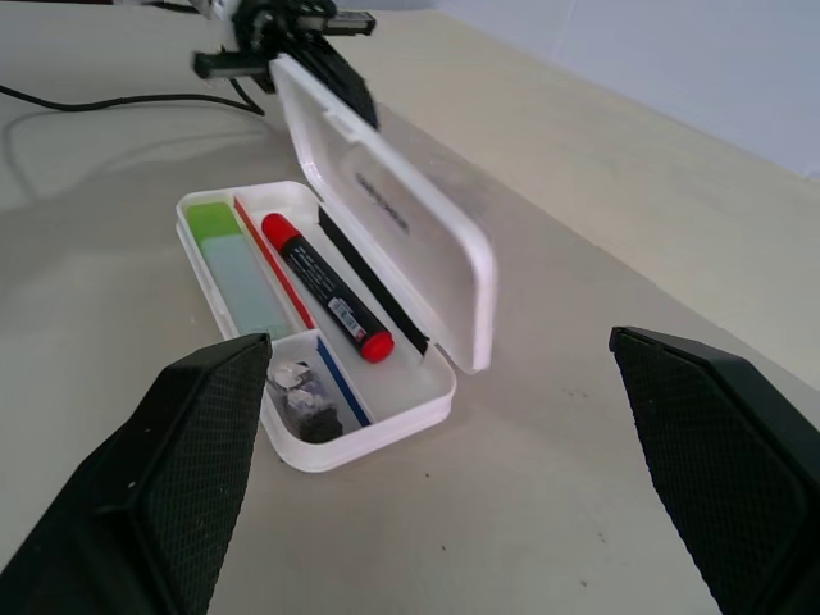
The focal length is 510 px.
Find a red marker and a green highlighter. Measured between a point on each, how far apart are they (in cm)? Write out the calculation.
Red marker: at (356, 320), depth ≈ 25.0 cm
Green highlighter: at (254, 308), depth ≈ 26.1 cm
Offset across the image ≈ 5.5 cm
Depth offset = 26.1 - 25.0 = 1.1 cm
Total distance = √(offset across the image² + depth offset²) = √(5.5² + 1.1²) = 5.6 cm
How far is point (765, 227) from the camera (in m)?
0.44
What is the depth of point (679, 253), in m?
0.38
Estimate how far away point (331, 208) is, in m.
0.32
